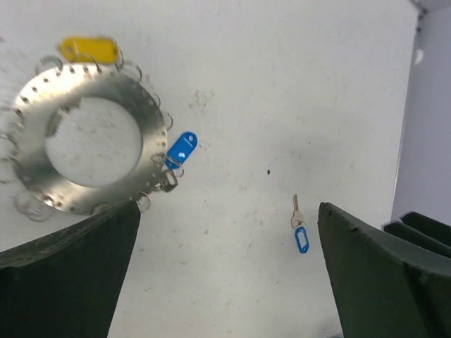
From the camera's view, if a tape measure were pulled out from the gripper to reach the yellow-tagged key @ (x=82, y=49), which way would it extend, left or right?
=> left
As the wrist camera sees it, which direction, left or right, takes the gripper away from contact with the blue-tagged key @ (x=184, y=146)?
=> right
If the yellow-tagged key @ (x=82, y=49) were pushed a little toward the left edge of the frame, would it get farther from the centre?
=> yes
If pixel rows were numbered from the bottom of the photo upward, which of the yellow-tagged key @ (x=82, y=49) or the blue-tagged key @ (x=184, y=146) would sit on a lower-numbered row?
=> the blue-tagged key
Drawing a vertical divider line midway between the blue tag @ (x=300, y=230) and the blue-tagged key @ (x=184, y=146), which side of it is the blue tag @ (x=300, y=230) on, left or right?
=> right
